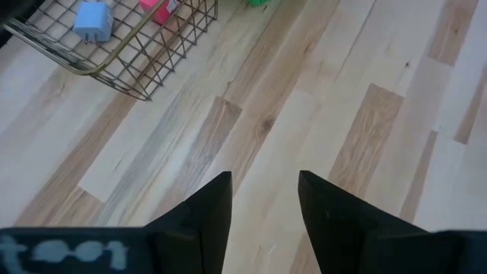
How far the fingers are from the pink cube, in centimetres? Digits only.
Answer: 33
